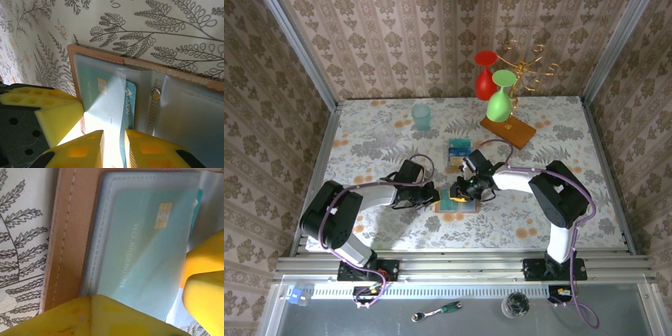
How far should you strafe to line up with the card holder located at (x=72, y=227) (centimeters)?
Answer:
0.6 centimeters left
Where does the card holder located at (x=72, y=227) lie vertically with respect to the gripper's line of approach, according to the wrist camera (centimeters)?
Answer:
3.3 centimeters up
